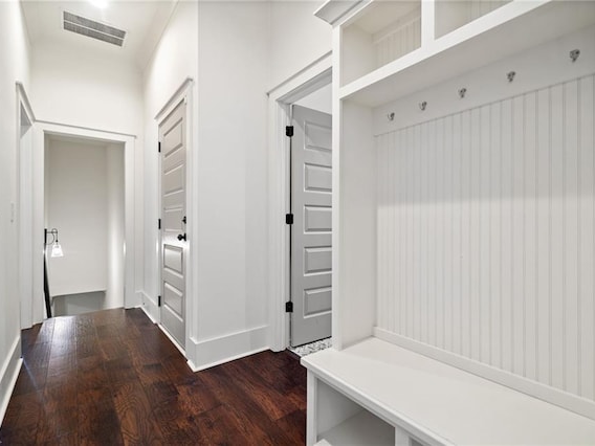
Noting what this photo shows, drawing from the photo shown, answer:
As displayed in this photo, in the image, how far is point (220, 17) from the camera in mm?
2428

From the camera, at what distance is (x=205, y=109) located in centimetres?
239

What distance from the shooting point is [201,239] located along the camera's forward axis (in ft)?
7.71

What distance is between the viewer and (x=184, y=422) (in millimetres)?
1710

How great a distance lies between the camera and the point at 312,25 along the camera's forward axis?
216cm

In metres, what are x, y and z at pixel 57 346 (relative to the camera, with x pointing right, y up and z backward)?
(-2.04, -1.05, -2.82)

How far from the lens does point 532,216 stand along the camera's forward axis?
1.05 metres

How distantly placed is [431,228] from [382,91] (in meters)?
0.64

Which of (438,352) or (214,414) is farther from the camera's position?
(214,414)

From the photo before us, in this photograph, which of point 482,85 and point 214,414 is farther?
point 214,414

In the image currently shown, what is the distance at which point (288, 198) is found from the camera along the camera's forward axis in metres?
2.58

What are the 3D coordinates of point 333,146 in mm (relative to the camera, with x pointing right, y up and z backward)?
(175, 367, -1513)

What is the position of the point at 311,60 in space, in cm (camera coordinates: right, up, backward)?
(10, 111, -217)

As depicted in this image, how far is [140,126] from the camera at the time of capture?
4071 mm

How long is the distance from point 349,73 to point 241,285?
1.72 metres

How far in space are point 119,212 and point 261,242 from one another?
127 inches

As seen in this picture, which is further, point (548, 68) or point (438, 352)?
point (438, 352)

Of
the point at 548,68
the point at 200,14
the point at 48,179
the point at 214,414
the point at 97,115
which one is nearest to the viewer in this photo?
the point at 548,68

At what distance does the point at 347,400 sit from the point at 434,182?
1034mm

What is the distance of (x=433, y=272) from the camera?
1.36 meters

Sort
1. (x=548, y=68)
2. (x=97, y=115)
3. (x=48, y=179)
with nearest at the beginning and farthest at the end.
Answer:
(x=548, y=68) < (x=97, y=115) < (x=48, y=179)

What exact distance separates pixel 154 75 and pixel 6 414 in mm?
3144

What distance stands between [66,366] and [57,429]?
85 cm
